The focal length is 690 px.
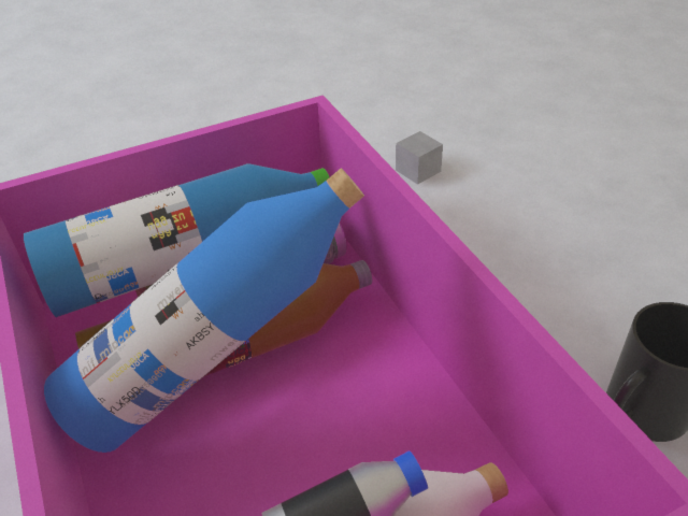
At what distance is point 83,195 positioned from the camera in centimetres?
76.2

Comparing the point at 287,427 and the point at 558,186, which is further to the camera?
the point at 558,186

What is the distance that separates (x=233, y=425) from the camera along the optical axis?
0.692 metres

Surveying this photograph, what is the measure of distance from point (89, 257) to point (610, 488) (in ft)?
1.614

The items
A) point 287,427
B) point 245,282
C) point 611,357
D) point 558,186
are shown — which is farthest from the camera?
point 558,186

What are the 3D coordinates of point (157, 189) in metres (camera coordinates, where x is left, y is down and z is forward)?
(0.217, -0.079, 0.800)

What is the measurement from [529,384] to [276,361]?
0.939 ft

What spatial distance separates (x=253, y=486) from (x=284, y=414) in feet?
0.271

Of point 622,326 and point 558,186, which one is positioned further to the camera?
point 558,186

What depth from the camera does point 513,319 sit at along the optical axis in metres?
0.567

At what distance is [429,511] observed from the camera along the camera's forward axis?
52.9 centimetres

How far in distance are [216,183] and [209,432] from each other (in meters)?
0.251

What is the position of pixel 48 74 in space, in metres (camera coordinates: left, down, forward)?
(0.541, -0.336, 1.263)

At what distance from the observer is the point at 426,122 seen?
3.615 feet

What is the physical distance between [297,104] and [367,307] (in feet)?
0.840

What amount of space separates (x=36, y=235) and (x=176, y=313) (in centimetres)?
20.3

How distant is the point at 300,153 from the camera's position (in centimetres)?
86.0

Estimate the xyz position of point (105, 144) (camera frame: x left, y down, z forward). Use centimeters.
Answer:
(37.5, -17.9, 108.4)

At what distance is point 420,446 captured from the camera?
66.7 centimetres

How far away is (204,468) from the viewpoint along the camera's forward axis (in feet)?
2.157

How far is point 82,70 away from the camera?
127.1cm

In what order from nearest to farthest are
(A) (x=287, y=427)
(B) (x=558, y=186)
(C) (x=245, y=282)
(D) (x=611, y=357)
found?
(C) (x=245, y=282), (A) (x=287, y=427), (D) (x=611, y=357), (B) (x=558, y=186)
